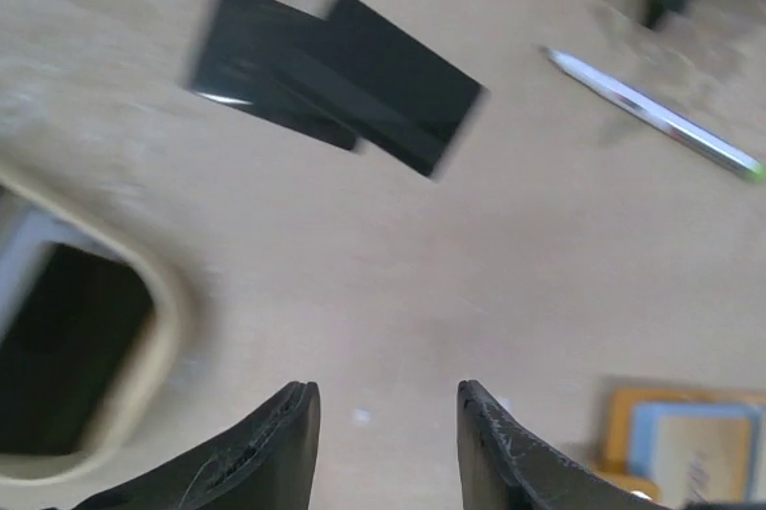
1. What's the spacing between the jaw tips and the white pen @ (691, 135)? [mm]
229 mm
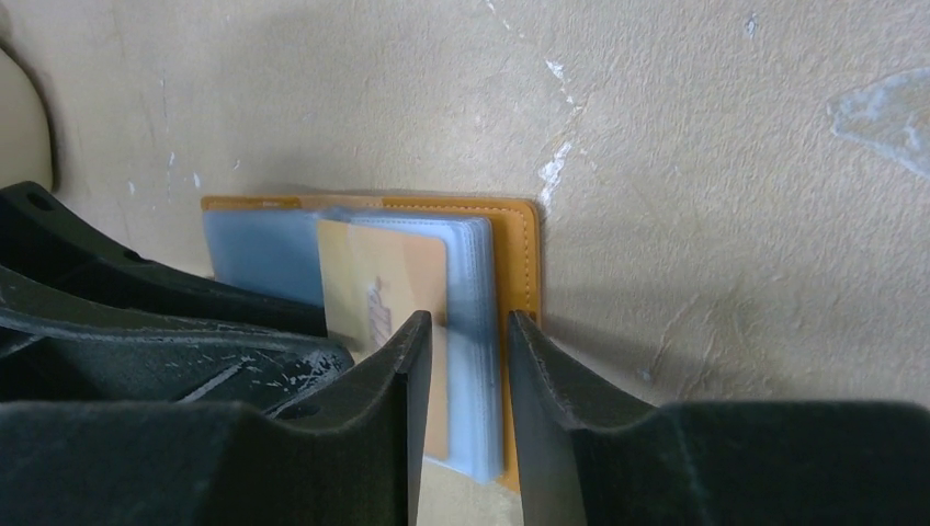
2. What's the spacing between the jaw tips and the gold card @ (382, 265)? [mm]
35 mm
